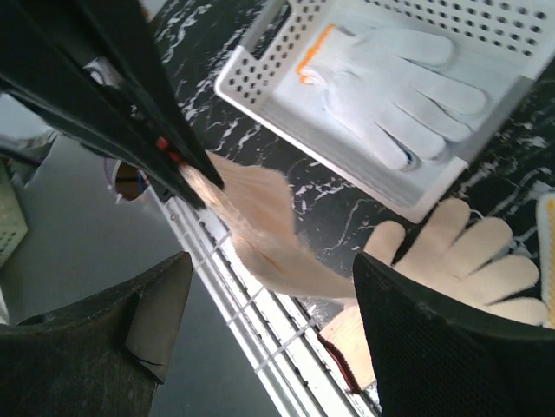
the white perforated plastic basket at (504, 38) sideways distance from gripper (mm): right by 220
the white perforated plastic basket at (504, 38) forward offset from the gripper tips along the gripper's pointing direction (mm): 257
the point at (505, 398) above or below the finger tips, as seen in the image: below
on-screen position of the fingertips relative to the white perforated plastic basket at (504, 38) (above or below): below
